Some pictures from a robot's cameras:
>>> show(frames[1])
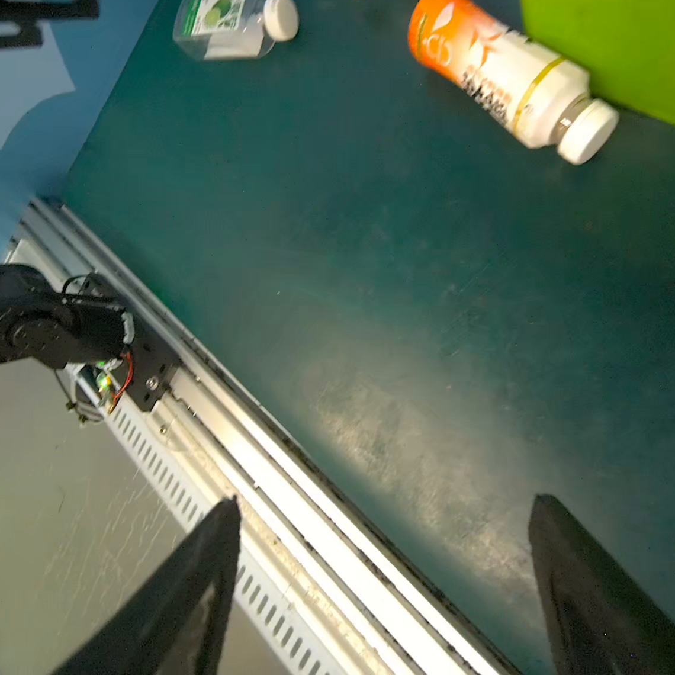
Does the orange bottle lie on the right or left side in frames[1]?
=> right
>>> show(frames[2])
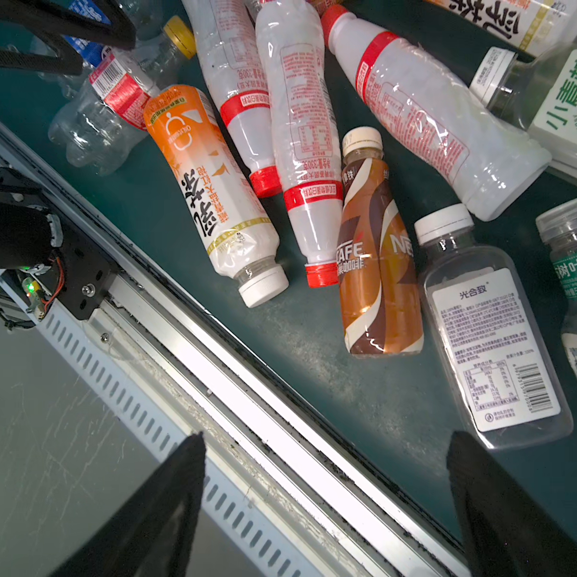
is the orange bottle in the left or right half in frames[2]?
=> right
